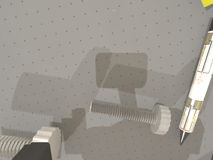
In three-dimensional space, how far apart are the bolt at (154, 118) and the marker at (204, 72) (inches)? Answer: Approximately 2.4 in
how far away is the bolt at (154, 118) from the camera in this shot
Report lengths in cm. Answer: Approximately 13.0 cm
